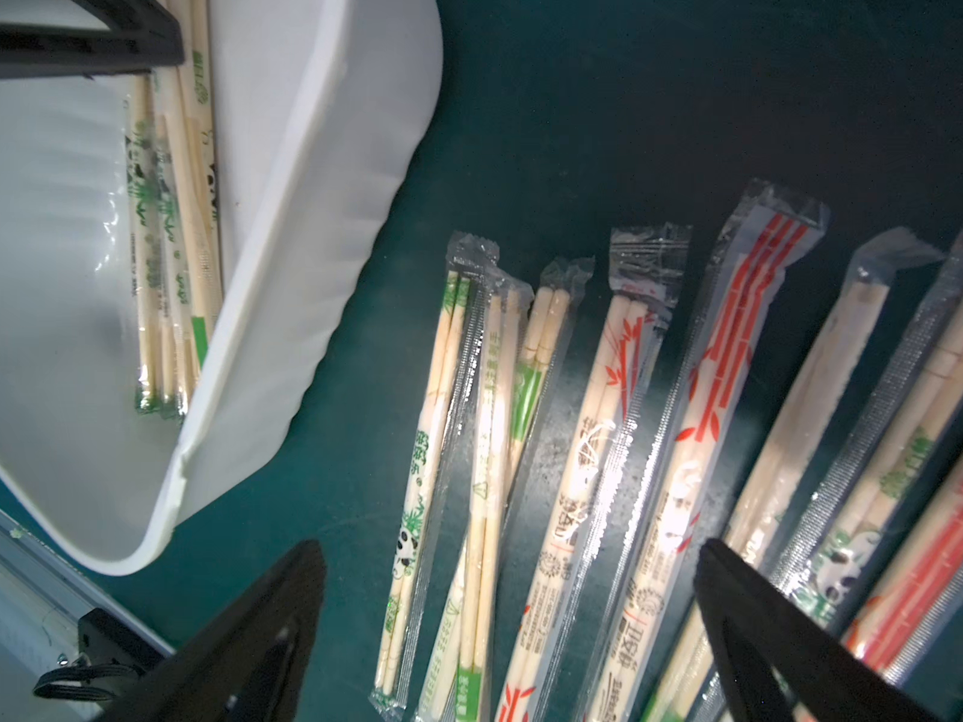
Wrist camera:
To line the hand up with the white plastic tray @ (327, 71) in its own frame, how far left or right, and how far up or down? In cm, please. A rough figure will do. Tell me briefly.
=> It's 4 cm left and 10 cm up.
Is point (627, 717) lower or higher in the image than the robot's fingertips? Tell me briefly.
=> Point (627, 717) is lower in the image.
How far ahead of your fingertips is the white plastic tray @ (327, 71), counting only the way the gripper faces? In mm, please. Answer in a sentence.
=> The approach depth from the fingertips to the white plastic tray @ (327, 71) is about 47 mm.
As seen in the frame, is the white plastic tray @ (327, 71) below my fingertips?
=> No.
